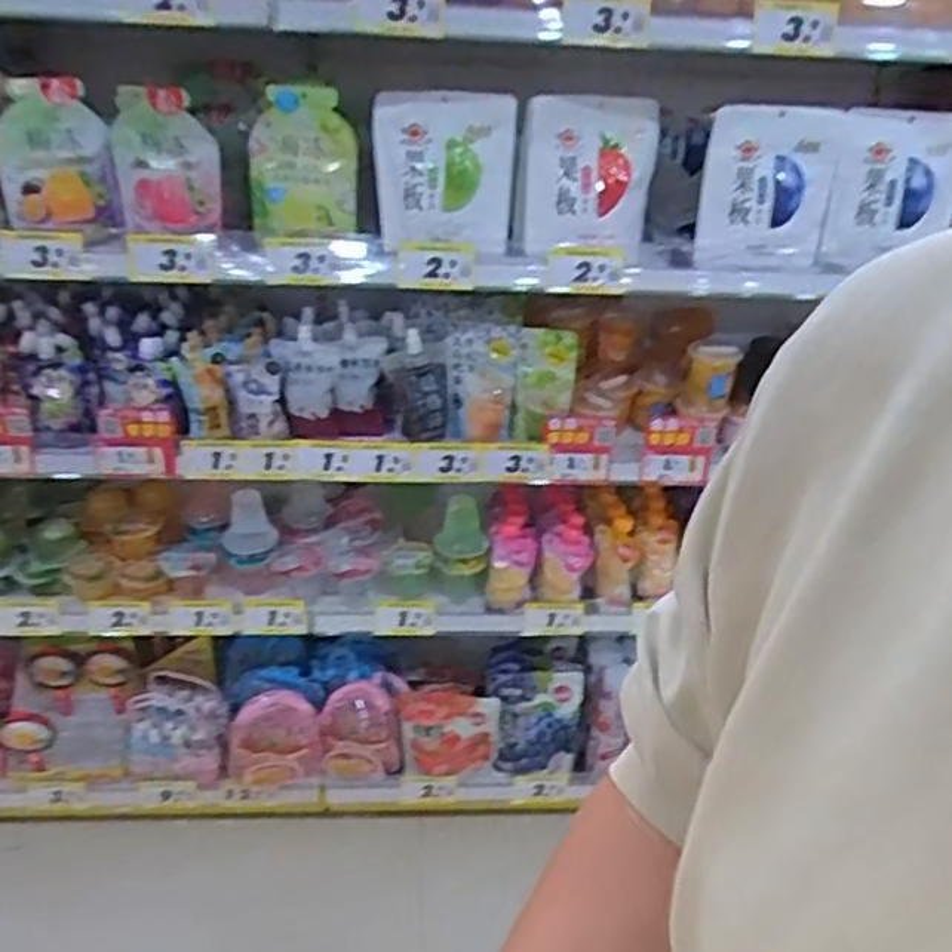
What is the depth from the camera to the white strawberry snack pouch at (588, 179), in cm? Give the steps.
Edges: (626, 97), (627, 262)
Physical size parallel to the image plane ≈ 22.0 cm
Apparent size = sqrt((627 - 626)^2 + (262 - 97)^2) = 165 px
Focal length ≈ 890 px
Distance from the camera = focal length * physical size / apparent size = 890 * 22.0 / 165 = 118.7 cm
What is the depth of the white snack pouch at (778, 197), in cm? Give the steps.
Edges: (768, 105), (768, 269)
Physical size parallel to the image plane ≈ 21.9 cm
Apparent size = 269 - 105 = 164 px
Distance from the camera = focal length * physical size / apparent size = 890 * 21.9 / 164 = 118.8 cm
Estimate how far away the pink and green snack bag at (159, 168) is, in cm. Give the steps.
Edges: (170, 86), (169, 233)
Physical size parallel to the image plane ≈ 18.5 cm
Apparent size = sqrt((170 - 169)^2 + (233 - 86)^2) = 147 px
Distance from the camera = focal length * physical size / apparent size = 890 * 18.5 / 147 = 112.0 cm
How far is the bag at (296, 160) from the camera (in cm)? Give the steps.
Edges: (303, 83), (303, 237)
Physical size parallel to the image plane ≈ 19.8 cm
Apparent size = 237 - 83 = 154 px
Distance from the camera = focal length * physical size / apparent size = 890 * 19.8 / 154 = 114.4 cm
